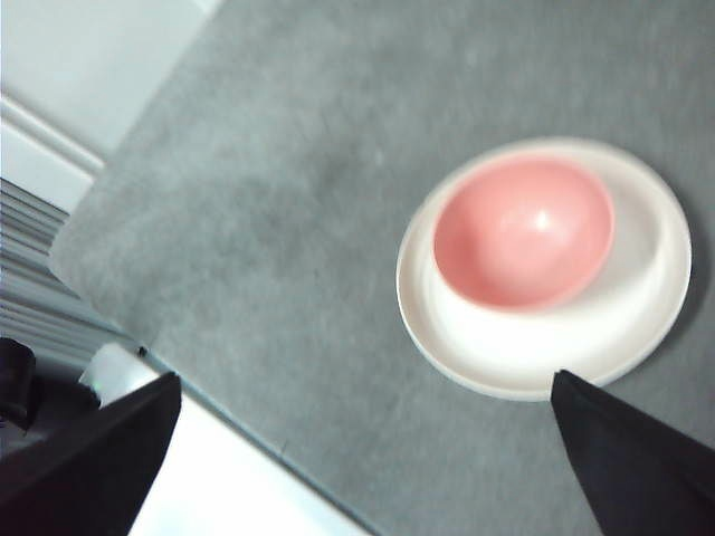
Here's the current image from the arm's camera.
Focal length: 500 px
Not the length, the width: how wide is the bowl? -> 4.7 in
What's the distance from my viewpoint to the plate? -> 13.9 in
